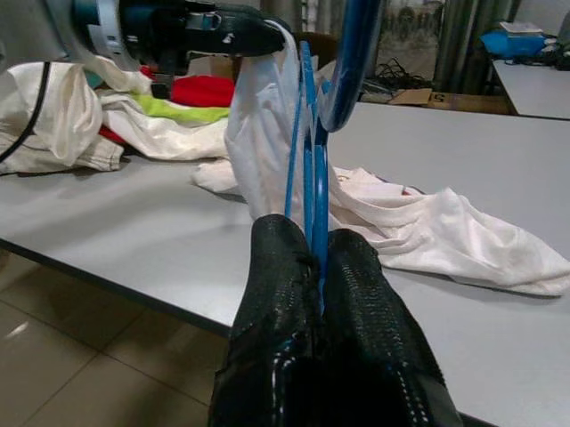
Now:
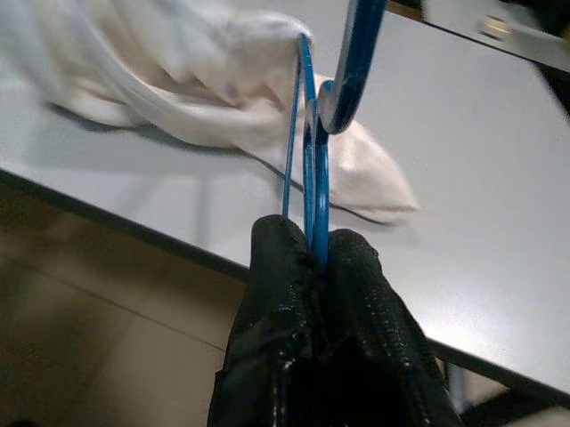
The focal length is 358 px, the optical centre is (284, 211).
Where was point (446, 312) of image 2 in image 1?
out of view
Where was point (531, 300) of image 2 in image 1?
out of view
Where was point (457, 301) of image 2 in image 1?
out of view
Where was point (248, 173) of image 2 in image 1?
hidden
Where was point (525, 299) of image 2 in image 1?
out of view
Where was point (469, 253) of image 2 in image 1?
out of view
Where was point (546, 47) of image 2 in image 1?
out of view
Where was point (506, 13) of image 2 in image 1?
out of view
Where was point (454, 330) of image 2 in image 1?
out of view
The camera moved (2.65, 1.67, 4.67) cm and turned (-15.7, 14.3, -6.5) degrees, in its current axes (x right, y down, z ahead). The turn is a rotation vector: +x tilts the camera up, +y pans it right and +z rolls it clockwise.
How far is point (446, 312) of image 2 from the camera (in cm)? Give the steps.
Match in image 1: out of view, so can't triangulate
Estimated depth ≈ 23.3 cm
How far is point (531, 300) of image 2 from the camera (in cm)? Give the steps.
Match in image 1: out of view, so can't triangulate
Estimated depth ≈ 25.7 cm
